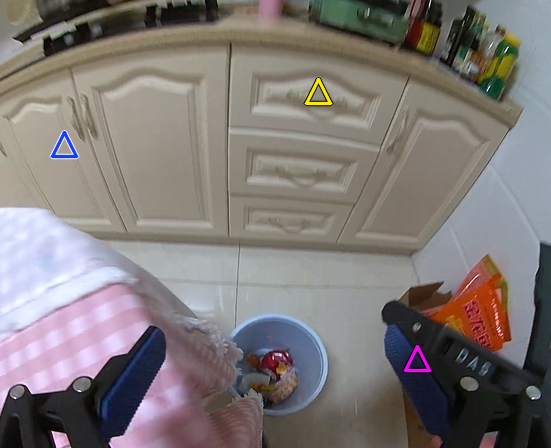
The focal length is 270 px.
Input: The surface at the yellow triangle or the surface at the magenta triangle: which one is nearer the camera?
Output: the surface at the magenta triangle
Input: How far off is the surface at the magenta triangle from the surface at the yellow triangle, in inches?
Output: 23.7 in
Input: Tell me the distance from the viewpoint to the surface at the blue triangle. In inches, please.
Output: 23.5 in
